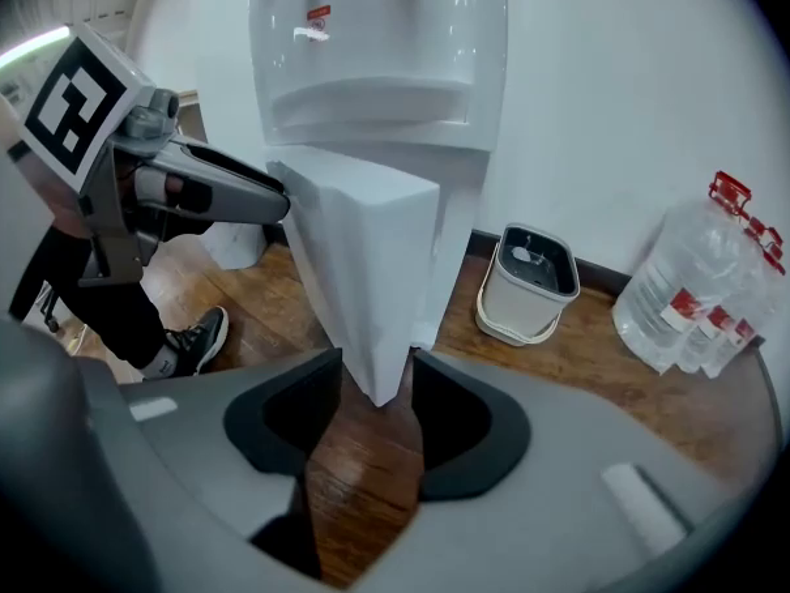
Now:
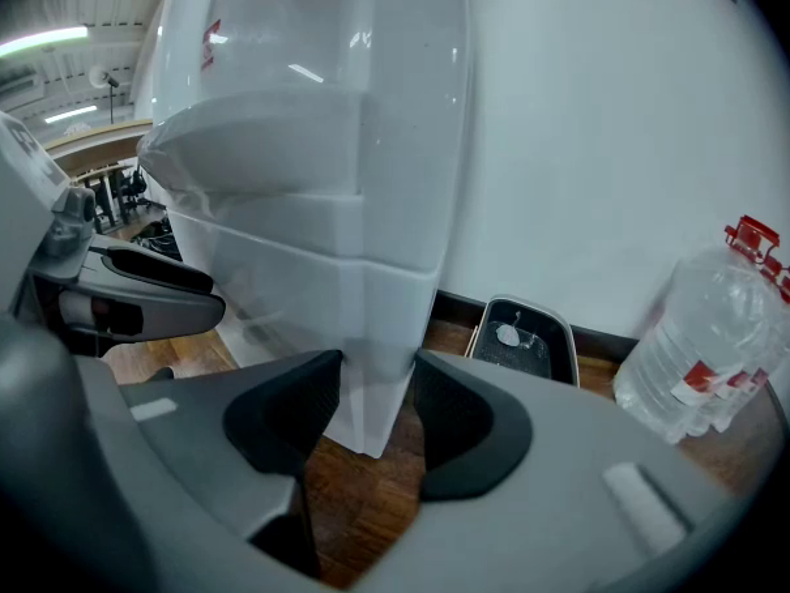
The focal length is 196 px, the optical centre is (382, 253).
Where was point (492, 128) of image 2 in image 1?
[505, 92]
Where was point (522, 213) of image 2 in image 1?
[530, 159]
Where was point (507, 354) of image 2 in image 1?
[520, 268]
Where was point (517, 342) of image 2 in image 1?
[529, 259]
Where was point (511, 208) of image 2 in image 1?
[520, 155]
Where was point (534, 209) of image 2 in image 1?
[539, 156]
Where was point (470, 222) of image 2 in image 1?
[488, 167]
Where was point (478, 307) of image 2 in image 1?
[495, 239]
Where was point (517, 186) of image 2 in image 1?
[525, 137]
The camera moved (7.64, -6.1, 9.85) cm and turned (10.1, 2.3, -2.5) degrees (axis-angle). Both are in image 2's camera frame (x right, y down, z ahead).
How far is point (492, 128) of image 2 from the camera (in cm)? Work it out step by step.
In image 1: (505, 92)
Lens distortion: too large to triangulate
Estimated depth ≈ 28.6 cm
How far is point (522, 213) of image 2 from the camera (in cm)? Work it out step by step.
In image 1: (530, 159)
Lens distortion: too large to triangulate
Estimated depth ≈ 32.3 cm
